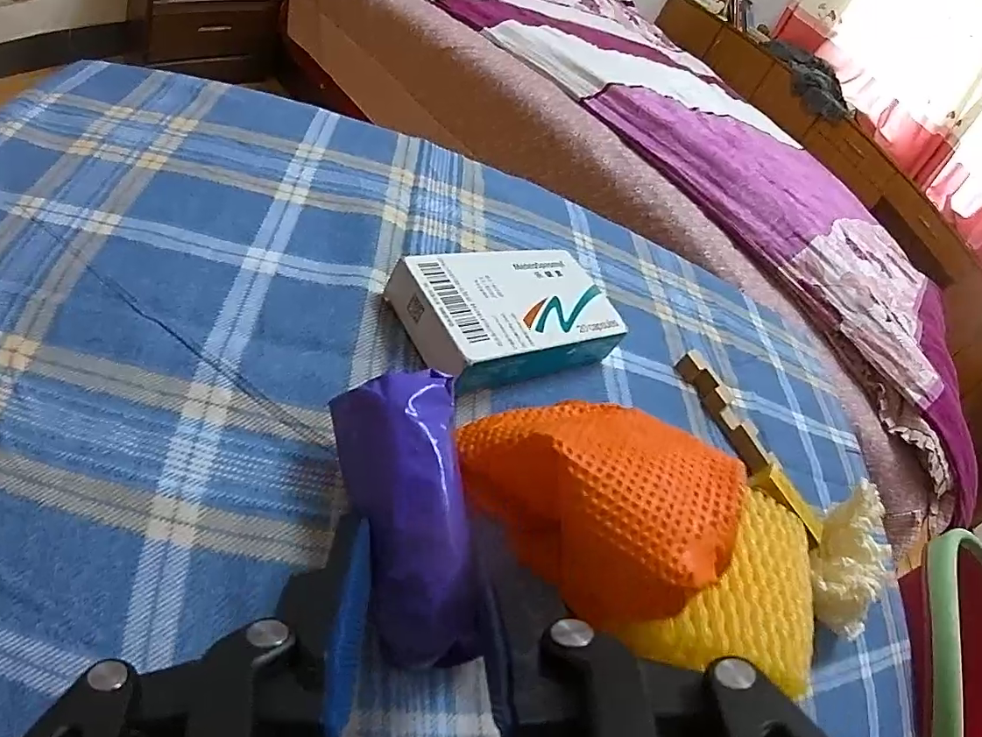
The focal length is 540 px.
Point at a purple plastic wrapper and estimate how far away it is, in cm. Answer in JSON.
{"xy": [413, 507], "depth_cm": 11.6}
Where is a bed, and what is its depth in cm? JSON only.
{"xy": [610, 104], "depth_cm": 77.2}
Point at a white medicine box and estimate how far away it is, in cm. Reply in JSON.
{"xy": [505, 319], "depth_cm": 18.5}
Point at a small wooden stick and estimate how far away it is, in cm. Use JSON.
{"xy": [724, 411], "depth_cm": 23.4}
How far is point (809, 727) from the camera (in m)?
0.049
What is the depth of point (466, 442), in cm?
14.6
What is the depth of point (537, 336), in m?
0.186
